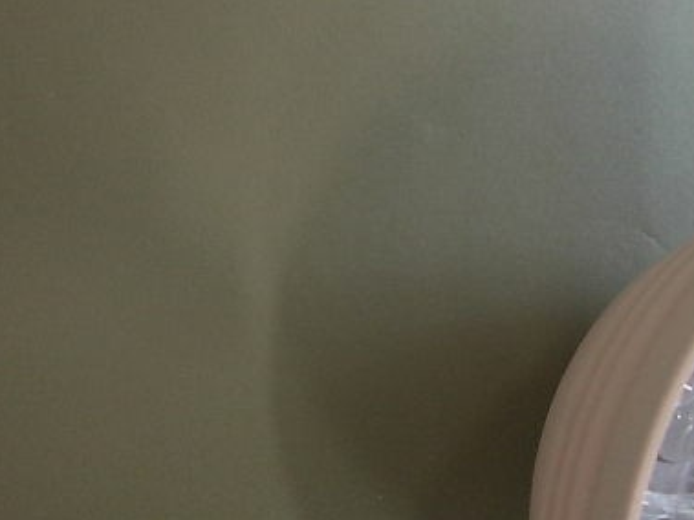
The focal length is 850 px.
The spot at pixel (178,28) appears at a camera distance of 0.240 m.
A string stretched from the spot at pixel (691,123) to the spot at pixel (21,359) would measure 0.219 m.
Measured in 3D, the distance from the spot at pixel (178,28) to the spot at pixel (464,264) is 0.109 m.
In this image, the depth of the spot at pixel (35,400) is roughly 0.239 m.
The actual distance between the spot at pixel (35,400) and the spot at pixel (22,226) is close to 0.047 m.
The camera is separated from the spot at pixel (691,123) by 0.277 m.
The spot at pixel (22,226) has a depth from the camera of 0.235 m.
